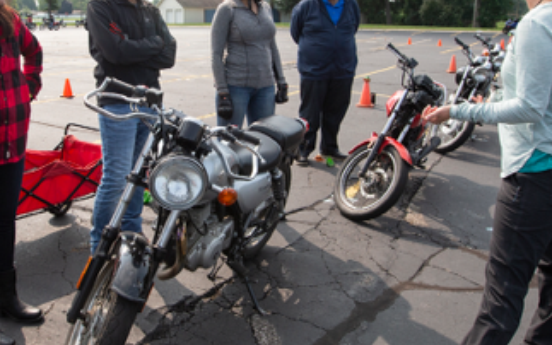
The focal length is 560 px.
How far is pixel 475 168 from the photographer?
22.3 feet

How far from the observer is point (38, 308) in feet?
10.3

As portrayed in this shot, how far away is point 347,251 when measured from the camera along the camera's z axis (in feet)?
14.3

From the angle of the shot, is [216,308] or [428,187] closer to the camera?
[216,308]

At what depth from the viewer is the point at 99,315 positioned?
2491mm

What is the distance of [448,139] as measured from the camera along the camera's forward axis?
7.38 m

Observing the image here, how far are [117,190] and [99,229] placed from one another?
0.26 meters

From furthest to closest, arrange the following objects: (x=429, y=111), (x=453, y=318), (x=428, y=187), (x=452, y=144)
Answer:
(x=452, y=144), (x=428, y=187), (x=453, y=318), (x=429, y=111)

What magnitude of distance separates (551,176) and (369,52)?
66.3ft

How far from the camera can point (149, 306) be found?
3.31 metres

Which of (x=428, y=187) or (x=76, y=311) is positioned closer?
(x=76, y=311)

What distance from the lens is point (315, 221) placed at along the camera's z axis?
192 inches

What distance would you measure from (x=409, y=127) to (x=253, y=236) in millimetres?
2553

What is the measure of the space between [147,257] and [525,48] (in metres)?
1.82

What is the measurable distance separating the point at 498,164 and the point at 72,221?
16.1 feet

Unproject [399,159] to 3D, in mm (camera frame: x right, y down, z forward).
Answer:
(971, -119, 4822)

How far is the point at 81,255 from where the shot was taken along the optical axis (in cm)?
389

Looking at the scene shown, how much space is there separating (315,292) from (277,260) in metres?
0.48

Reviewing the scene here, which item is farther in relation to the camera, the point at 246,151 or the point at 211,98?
the point at 211,98

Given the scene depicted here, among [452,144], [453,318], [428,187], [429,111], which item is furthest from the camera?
[452,144]

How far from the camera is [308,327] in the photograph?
10.9 ft

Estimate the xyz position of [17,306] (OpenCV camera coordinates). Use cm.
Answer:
(-145, 76, 300)

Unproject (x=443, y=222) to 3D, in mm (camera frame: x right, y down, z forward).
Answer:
(1368, 406, 5106)
